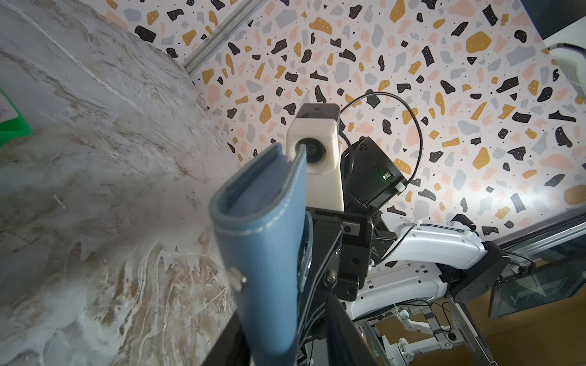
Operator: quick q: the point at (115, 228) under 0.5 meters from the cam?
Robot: yes
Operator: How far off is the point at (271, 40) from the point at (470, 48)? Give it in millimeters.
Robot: 602 millimeters
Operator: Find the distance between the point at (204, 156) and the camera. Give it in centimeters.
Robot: 52.7 centimeters
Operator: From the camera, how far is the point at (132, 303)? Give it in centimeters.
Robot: 23.8 centimeters
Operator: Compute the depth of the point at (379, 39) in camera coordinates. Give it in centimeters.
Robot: 63.8 centimeters
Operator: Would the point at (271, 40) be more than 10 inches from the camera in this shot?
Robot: yes
